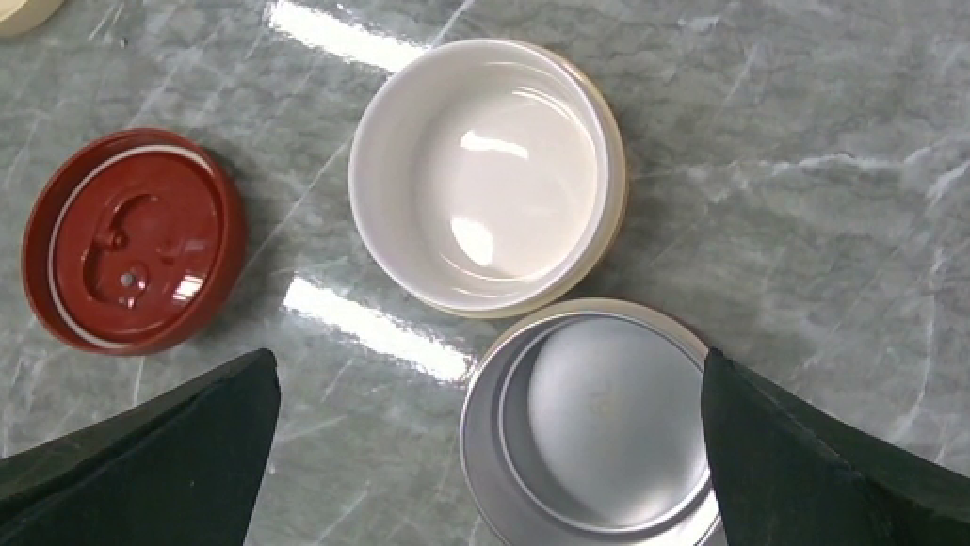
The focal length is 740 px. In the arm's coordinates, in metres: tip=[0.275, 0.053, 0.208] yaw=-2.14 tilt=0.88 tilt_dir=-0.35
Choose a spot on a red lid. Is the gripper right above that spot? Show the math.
Red lid: pixel (134, 236)
Spot straight below the gripper: (599, 316)
Error right in the image ≈ -0.246 m
Error up in the image ≈ 0.036 m
Image right, in the arm's axes = (cos(yaw), sin(yaw)) = (cos(-2.14), sin(-2.14)) = (-0.539, -0.842)
Image up, in the arm's axes = (-sin(yaw), cos(yaw)) = (0.842, -0.539)
Move = error right × image right + error up × image up = -0.246 × (-0.539, -0.842) + 0.036 × (0.842, -0.539) = (0.163, 0.188) m
Goal = tip + move = (0.275, 0.053) + (0.163, 0.188) = (0.438, 0.241) m
Distance to move = √(0.163² + 0.188²) = 0.249 m
Lined up (within 0.02 m)? 0.249 ≥ 0.02, so no
